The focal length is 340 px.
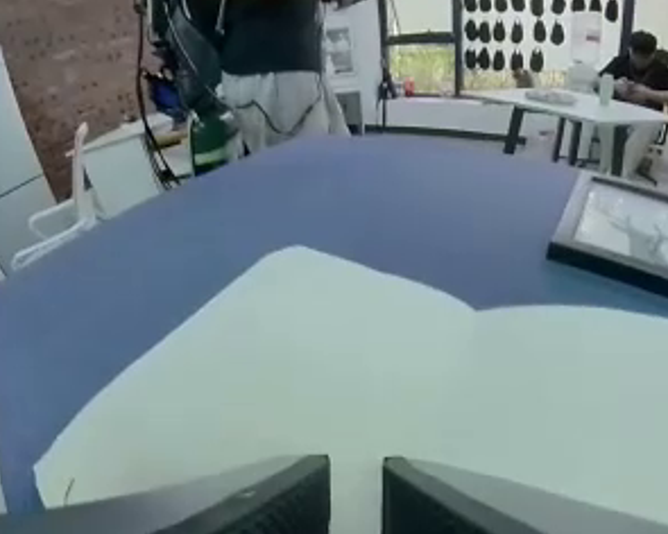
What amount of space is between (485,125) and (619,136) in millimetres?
3020

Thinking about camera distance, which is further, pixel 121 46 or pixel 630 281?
pixel 121 46

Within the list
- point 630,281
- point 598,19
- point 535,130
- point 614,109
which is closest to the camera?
point 630,281

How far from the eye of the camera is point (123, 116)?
2.96 metres

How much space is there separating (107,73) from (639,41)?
4.66 metres

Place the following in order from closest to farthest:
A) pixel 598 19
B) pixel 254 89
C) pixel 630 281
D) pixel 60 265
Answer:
1. pixel 630 281
2. pixel 60 265
3. pixel 254 89
4. pixel 598 19

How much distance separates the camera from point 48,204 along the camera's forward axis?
2.07 metres

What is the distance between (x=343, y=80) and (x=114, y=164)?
2.58 meters

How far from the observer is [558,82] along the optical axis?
10.772 ft

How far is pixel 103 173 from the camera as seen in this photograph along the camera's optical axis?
2.17m

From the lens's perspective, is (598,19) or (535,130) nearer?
(598,19)

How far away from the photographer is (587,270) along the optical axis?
0.775 feet

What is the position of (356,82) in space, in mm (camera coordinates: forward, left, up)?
(3651, -232, 2102)

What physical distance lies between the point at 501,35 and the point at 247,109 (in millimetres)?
4070

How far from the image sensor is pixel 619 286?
216mm

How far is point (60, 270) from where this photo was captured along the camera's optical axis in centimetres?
35.4

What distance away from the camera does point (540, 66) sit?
10.864 feet

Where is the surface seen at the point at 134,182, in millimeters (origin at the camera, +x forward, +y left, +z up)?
(2211, 1389, 599)

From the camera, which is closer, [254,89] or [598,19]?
[254,89]

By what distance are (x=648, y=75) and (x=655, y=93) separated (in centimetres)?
20.1

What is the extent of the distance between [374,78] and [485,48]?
1.50m

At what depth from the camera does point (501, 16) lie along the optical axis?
3250mm

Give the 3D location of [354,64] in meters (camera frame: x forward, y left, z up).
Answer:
(3.952, -0.222, 2.532)
